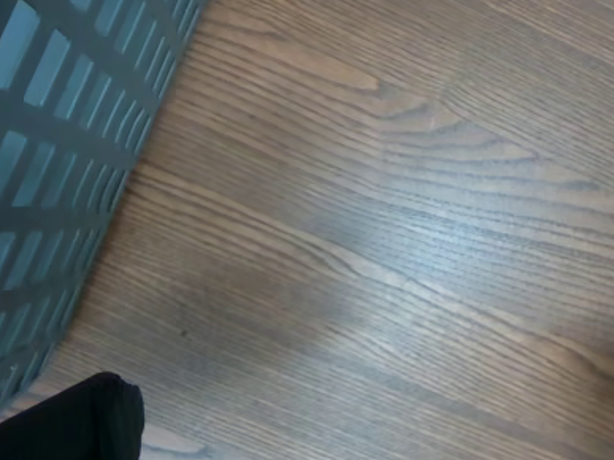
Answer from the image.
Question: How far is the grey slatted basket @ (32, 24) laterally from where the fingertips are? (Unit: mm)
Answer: left 109 millimeters

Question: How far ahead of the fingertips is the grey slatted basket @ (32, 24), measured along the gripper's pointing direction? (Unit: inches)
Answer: ~3.9 inches

